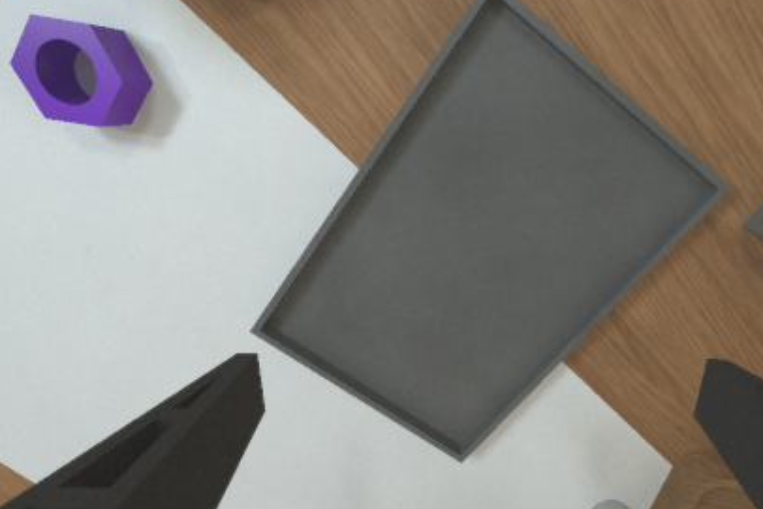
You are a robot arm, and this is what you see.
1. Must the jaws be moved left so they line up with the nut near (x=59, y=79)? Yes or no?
Yes.
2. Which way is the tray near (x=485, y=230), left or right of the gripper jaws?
Right.
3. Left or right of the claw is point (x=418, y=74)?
Left.
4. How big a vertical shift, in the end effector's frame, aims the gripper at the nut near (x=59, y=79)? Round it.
7 centimeters up.
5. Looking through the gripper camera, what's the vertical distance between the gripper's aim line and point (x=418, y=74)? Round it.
7 centimeters up.
